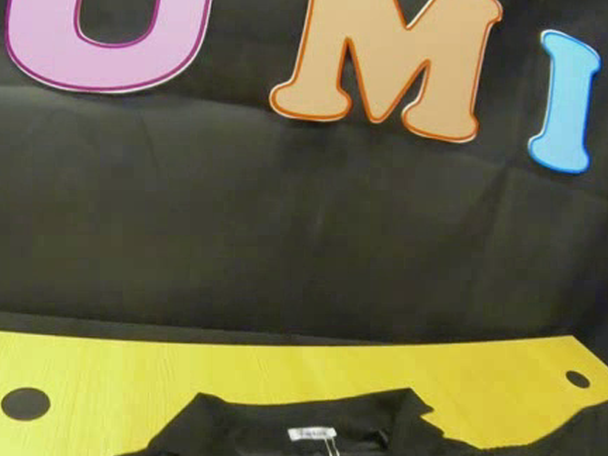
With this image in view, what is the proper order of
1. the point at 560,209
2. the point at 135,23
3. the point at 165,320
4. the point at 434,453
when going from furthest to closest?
the point at 560,209, the point at 165,320, the point at 135,23, the point at 434,453

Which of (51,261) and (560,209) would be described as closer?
(51,261)

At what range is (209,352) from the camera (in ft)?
1.64

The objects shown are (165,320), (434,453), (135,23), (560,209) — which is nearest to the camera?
(434,453)

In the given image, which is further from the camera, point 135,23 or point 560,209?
point 560,209

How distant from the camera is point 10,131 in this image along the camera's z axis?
1.445 feet

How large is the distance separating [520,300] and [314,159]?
0.48 m

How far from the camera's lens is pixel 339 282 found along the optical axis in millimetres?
642

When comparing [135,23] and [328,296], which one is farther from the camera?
[328,296]

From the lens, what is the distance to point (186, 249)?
1.821 ft

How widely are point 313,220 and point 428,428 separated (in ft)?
1.09

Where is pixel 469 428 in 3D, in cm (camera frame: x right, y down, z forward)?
(20.4, 25.1, 44.5)

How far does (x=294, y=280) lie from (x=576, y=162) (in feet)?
1.83

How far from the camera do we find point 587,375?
1.971 ft

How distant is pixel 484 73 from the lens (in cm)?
59.9

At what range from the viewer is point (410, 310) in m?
0.70

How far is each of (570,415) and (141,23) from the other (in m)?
0.79

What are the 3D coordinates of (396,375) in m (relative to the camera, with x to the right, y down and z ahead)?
(0.124, 0.206, 0.532)

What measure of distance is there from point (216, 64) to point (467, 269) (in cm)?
51.4

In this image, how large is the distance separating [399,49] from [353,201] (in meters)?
0.25

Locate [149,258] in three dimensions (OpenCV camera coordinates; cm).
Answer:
(-19.5, 4.2, 54.2)

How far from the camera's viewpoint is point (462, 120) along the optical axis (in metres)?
0.61

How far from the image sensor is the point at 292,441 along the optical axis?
0.37 meters
